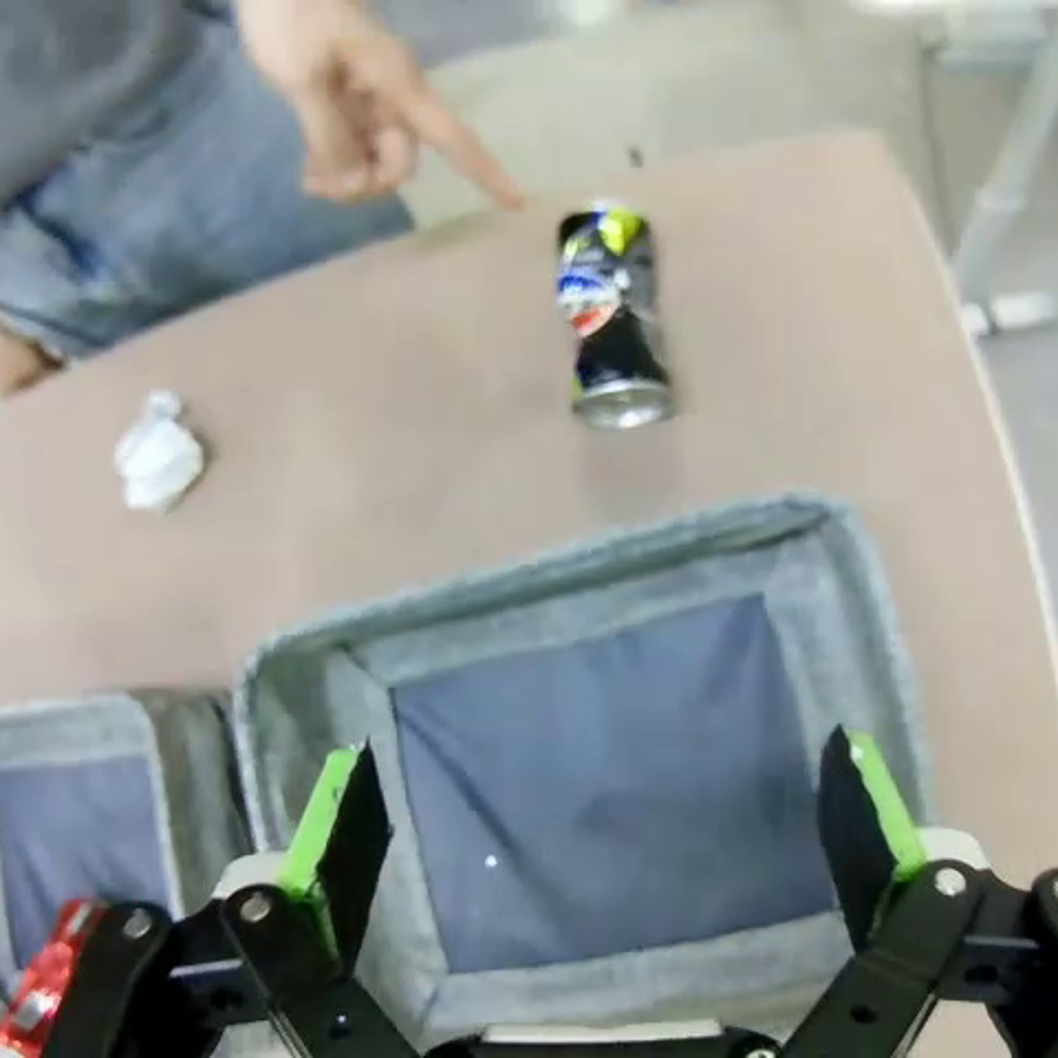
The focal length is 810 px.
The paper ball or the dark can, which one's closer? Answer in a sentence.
Out of the dark can and the paper ball, closest to the camera is the dark can.
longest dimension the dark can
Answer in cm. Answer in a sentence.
In real life, the dark can is about 11.8 centimeters long.
